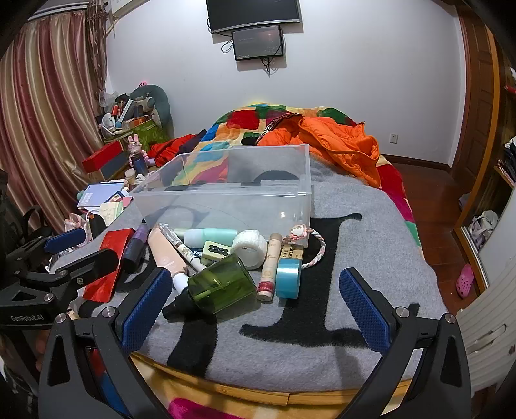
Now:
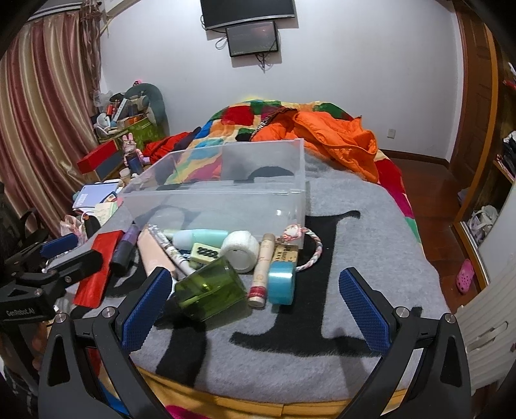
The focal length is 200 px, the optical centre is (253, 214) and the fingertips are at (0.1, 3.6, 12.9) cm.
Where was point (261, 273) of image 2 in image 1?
[269, 270]
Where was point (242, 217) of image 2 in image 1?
[249, 218]
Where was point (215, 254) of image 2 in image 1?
[225, 252]
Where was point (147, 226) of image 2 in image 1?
[157, 224]
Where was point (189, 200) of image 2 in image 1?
[197, 201]
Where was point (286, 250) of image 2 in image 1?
[292, 248]
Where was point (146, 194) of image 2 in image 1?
[155, 194]
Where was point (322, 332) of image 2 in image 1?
[325, 325]
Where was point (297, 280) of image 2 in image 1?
[302, 277]
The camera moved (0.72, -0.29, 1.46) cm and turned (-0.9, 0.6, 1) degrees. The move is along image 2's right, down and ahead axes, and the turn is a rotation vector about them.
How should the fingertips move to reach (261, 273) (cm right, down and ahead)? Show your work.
Match in image 1: (269, 270)
Lens distortion: small
With the camera's turn undone = (269, 270) rotated by (0.9, -0.6, -1) degrees = (268, 266)
Parallax in x = 268 − 261 = 7 px, too small to triangulate
Estimated depth ≈ 18.3 cm
Right of the camera ≈ 0.7 cm
Down from the camera ≈ 5.6 cm
Offset = (right, down, depth) − fingertips = (0.7, 5.6, 18.3) − (0.1, 3.6, 12.9) = (0.6, 2.0, 5.4) cm
Between the fingers? no
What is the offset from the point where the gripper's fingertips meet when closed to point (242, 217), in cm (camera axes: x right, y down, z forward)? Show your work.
Match in image 1: (249, 218)
Lens distortion: small
With the camera's turn undone = (249, 218) rotated by (0.9, -0.6, -1) degrees = (247, 215)
Parallax in x = 247 − 242 = 5 px, too small to triangulate
Estimated depth ≈ 22.2 cm
Right of the camera = (x − centre x) × depth / focal length = (242 − 253) × 22.2 / 200 = -1.2 cm
Down from the camera = (y − centre y) × depth / focal length = (217 − 214) × 22.2 / 200 = 0.3 cm
Offset = (right, down, depth) − fingertips = (-1.2, 0.3, 22.2) − (0.1, 3.6, 12.9) = (-1.3, -3.3, 9.3) cm
Between the fingers? no
